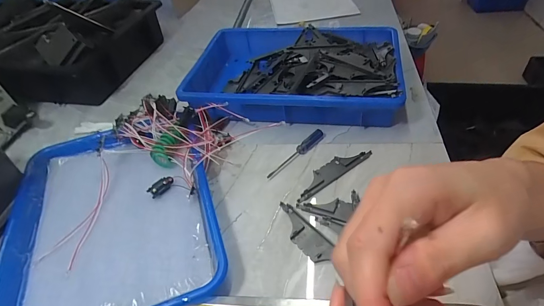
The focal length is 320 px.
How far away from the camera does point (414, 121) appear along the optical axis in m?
0.506

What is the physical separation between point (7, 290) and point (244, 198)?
27.8 centimetres

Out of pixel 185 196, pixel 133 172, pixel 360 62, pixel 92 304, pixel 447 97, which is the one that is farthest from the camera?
pixel 447 97

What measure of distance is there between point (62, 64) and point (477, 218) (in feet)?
2.186

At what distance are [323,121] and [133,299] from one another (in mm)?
355

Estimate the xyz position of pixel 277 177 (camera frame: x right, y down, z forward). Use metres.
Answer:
(0.010, 0.035, 0.454)

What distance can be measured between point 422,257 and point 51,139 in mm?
638

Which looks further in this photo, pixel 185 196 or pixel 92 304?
pixel 185 196

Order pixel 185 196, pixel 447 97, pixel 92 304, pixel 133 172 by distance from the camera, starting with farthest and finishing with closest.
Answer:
pixel 447 97
pixel 133 172
pixel 185 196
pixel 92 304

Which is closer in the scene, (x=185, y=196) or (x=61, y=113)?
(x=185, y=196)

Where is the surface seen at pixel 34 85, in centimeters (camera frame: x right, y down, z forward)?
(-44.6, -12.7, 63.2)

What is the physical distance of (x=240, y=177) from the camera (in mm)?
464

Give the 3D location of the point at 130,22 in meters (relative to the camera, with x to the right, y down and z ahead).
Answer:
(-0.305, -0.286, 0.717)

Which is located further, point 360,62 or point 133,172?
point 360,62

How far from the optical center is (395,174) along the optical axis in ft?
0.476

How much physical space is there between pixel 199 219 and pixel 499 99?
4.215ft

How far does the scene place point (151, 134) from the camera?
0.505 metres

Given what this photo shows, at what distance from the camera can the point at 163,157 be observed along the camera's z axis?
18.70 inches

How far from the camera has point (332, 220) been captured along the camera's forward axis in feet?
1.285

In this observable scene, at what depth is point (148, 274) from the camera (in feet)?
1.204

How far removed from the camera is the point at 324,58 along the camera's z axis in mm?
560

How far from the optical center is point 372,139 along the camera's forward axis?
1.604 ft

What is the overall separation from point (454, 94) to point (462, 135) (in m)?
0.172
